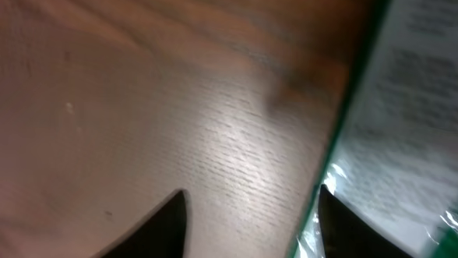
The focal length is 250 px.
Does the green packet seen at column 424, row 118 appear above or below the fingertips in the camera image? In the camera image, the green packet seen at column 424, row 118 is above the fingertips.
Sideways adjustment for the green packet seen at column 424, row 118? Maybe 7.8 cm right.
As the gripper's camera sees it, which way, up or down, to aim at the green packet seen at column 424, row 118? Up, as the camera sees it.
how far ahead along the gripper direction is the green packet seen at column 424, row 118 Roughly 2.8 cm.
